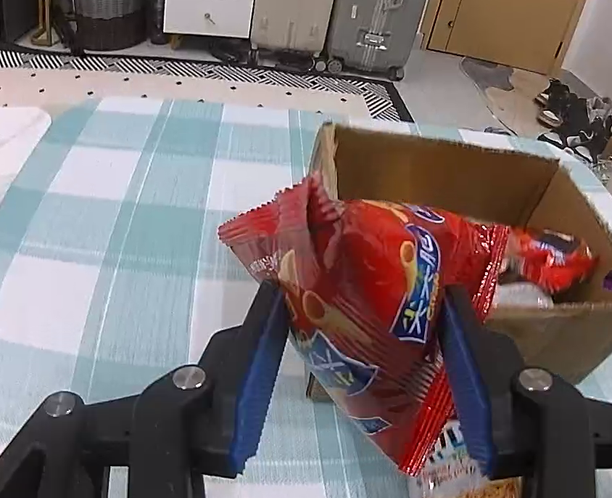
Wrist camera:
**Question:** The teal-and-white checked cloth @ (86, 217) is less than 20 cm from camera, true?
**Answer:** no

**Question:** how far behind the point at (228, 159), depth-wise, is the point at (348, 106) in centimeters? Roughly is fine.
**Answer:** 132

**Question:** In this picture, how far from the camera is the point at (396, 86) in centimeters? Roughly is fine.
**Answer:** 214

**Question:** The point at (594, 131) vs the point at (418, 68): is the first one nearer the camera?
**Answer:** yes

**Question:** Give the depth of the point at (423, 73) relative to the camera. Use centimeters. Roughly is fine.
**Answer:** 235

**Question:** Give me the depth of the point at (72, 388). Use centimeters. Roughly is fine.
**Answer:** 30

